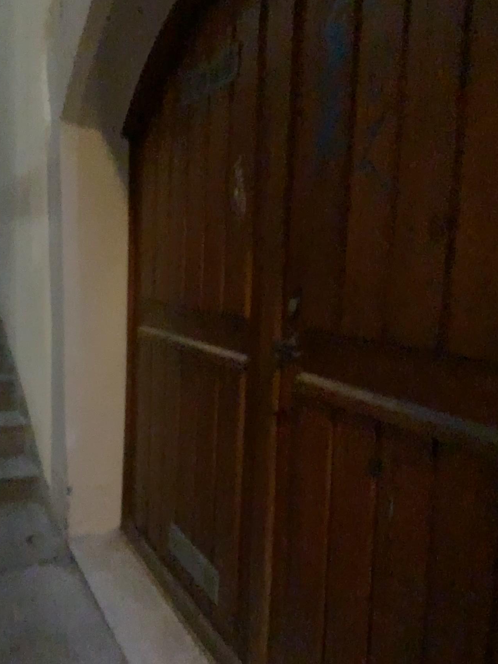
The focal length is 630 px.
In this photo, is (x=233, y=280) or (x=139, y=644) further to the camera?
(x=139, y=644)

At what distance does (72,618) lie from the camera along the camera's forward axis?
2.10 metres

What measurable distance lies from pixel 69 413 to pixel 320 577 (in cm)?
149

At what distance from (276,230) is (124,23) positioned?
1.04m

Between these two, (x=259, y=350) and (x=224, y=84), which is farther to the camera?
(x=224, y=84)

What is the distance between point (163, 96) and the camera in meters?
2.25

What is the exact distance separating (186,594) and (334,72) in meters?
1.66

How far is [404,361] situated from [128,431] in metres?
1.77

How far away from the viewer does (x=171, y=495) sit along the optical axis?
2.23 metres

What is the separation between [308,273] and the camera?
4.72ft

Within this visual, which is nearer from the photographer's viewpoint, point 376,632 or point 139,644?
point 376,632

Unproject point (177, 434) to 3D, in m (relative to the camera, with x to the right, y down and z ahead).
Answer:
(-0.25, 0.35, 2.16)

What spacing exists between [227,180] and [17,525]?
1.89 metres

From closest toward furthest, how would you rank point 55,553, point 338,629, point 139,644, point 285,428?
point 338,629 < point 285,428 < point 139,644 < point 55,553

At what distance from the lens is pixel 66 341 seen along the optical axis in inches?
99.9

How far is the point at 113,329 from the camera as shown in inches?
101

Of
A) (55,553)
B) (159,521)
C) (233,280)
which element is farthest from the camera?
(55,553)

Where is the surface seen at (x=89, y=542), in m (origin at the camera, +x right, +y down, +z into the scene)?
(-0.66, 0.88, 2.61)

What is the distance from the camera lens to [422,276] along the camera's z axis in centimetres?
111

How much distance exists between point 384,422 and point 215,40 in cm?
129

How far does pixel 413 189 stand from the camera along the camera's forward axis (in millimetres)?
1127

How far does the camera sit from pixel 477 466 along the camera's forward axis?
1.00 metres

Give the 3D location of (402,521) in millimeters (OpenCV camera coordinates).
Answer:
(285, 353, 1158)
